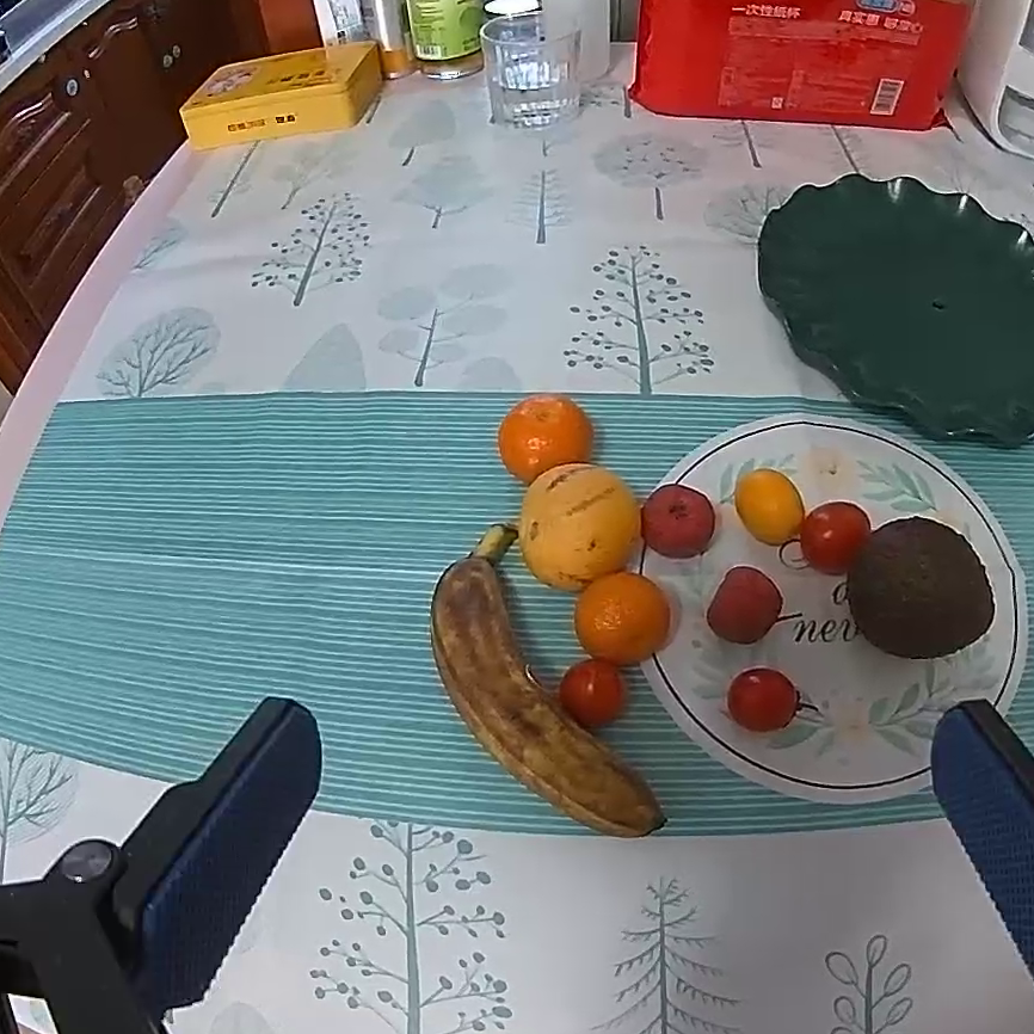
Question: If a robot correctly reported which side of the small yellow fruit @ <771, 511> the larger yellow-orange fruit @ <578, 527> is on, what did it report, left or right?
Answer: Left

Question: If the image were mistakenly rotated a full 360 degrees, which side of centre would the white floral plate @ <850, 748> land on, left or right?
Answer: Right

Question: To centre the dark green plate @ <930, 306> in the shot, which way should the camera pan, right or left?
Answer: Right

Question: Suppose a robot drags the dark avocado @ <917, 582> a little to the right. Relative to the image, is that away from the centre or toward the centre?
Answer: Away from the centre

